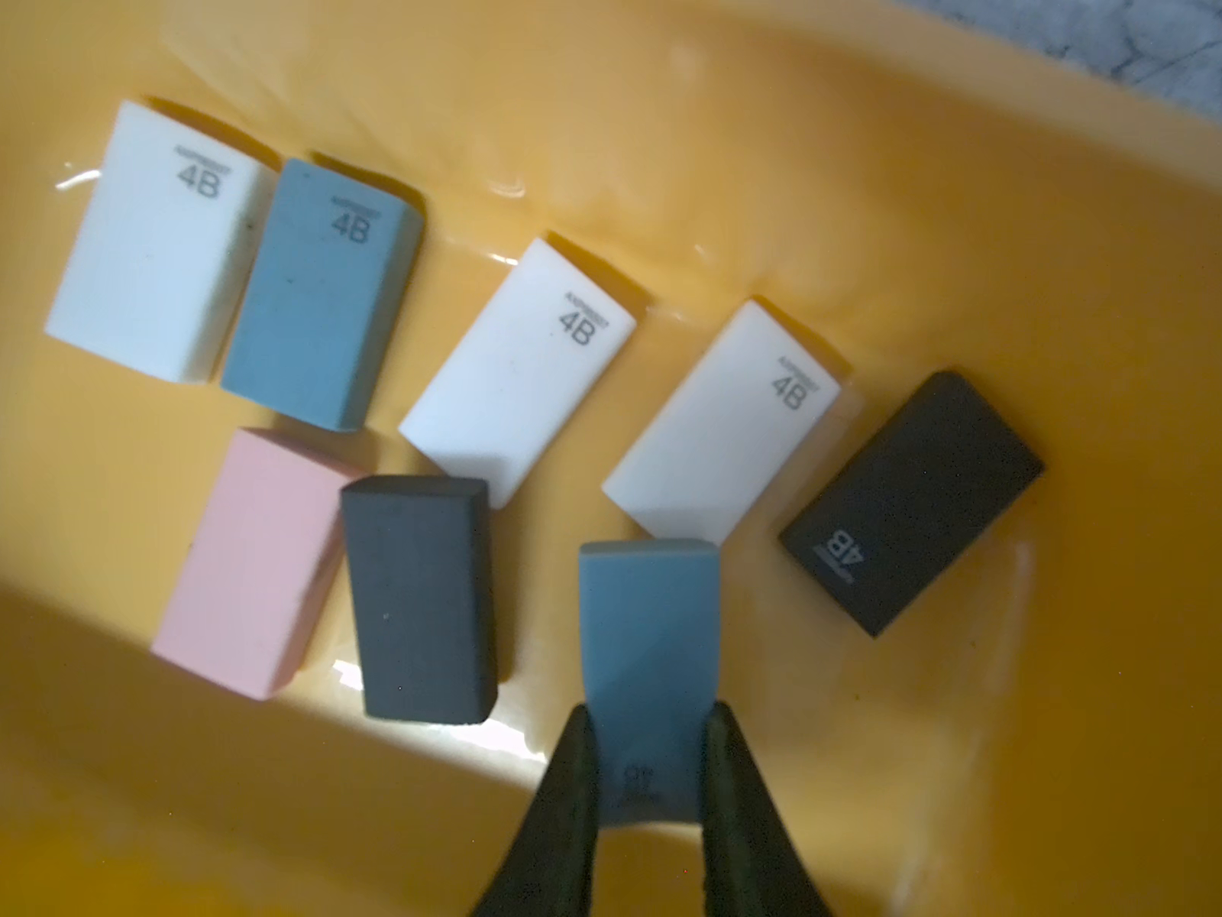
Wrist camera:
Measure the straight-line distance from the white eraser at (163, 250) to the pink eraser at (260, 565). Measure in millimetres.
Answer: around 58 mm
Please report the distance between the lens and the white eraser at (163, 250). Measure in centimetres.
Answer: around 9.6 cm
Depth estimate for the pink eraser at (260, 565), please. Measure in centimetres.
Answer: around 10.0 cm
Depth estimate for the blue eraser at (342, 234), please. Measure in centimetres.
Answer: around 9.7 cm
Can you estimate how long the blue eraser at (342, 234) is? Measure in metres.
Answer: around 0.044 m
